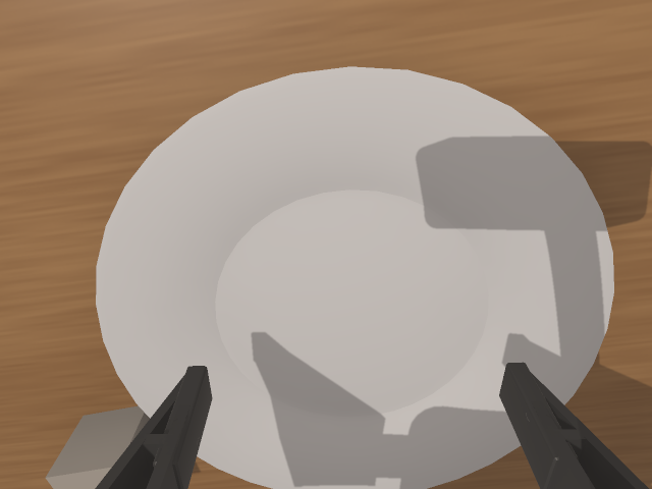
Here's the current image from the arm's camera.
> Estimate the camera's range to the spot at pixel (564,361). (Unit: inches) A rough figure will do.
The camera is 7 inches from the spot at pixel (564,361).
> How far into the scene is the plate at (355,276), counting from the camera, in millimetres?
Around 176 millimetres.
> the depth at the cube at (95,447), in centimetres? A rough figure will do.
Close to 19 centimetres.
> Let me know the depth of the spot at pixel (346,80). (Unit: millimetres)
About 134 millimetres.
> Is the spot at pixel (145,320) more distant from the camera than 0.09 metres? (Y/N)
Y
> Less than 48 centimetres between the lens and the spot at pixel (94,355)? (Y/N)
Y
